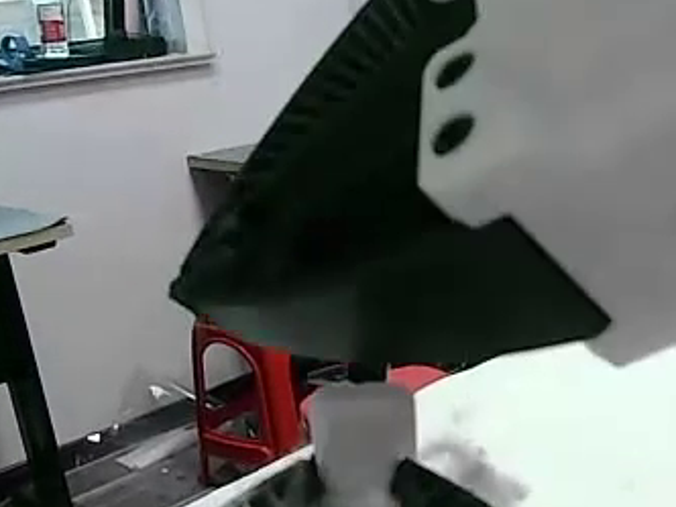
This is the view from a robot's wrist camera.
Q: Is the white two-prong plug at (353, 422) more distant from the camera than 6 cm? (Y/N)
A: Y
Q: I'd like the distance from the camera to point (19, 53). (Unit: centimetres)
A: 208.6 cm
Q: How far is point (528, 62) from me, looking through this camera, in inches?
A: 3.8 in
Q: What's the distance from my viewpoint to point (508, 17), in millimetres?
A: 98 mm
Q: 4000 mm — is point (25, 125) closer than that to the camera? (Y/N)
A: Y
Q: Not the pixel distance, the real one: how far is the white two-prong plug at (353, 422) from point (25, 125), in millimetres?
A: 2077 mm
